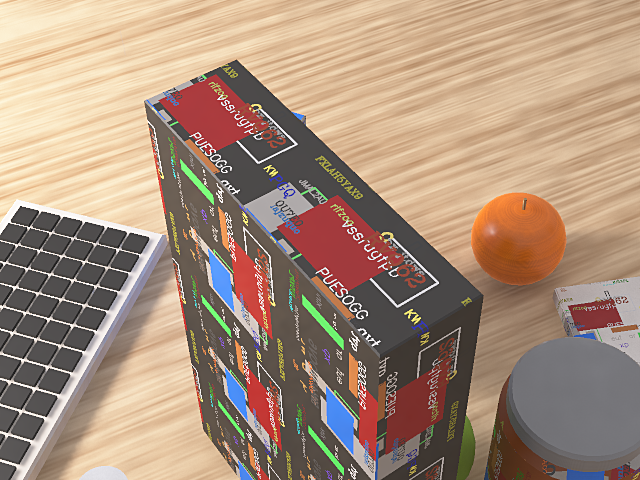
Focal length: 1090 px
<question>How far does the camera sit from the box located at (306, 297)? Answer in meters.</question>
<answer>0.455</answer>
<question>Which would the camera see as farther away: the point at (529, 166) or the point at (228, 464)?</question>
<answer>point at (529, 166)</answer>
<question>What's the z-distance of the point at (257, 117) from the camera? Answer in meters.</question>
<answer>0.510</answer>
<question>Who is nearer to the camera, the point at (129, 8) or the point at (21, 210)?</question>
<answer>point at (21, 210)</answer>
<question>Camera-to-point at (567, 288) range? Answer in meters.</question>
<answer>0.801</answer>
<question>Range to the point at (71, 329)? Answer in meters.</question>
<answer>0.781</answer>
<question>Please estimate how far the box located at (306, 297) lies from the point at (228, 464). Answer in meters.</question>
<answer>0.299</answer>
